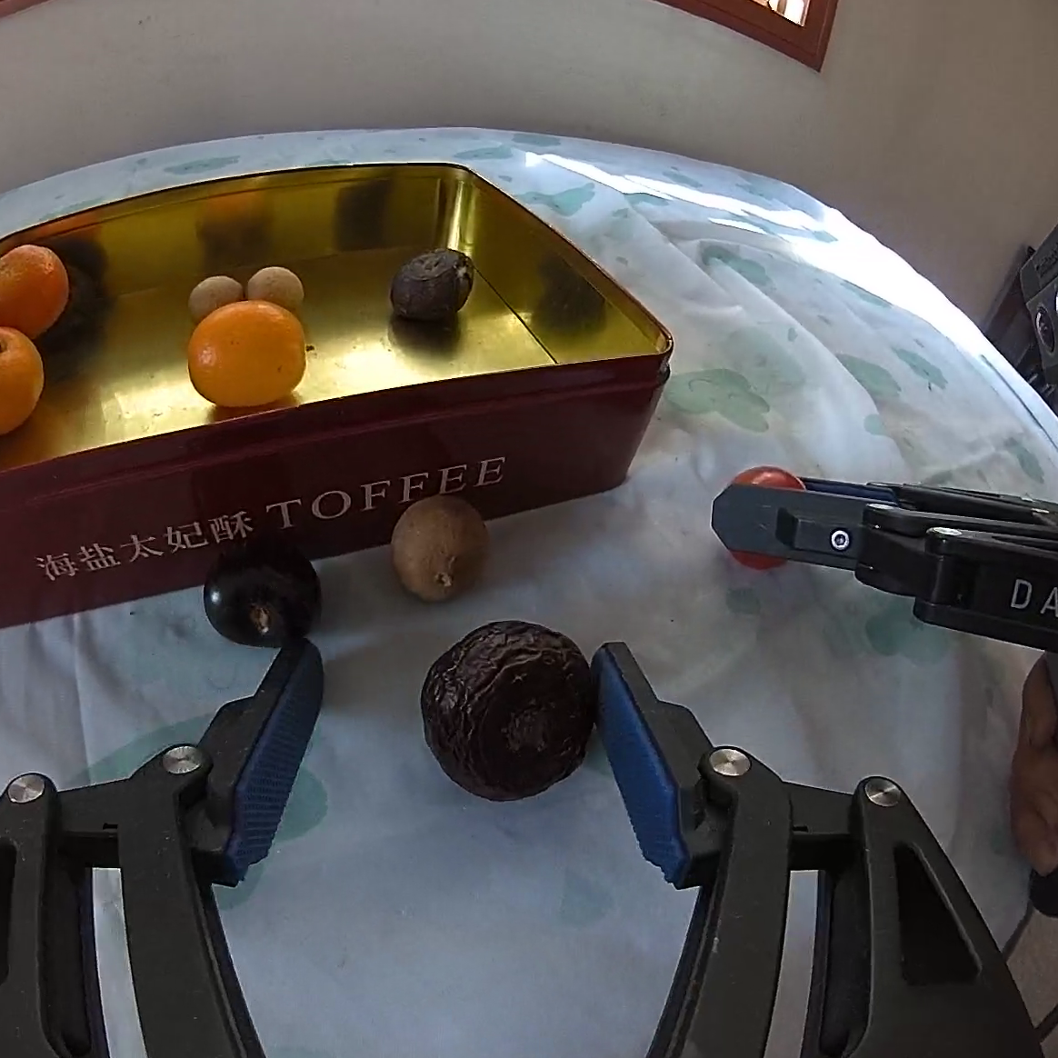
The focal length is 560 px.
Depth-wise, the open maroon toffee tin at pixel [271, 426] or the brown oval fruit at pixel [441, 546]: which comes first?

The open maroon toffee tin.

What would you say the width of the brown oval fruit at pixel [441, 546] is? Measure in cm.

2.4 centimetres.

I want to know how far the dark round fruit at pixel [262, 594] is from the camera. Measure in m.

0.115 metres.

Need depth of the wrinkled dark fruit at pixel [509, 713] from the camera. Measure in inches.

3.8 inches.

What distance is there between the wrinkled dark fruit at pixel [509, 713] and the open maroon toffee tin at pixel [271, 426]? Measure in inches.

2.8 inches.

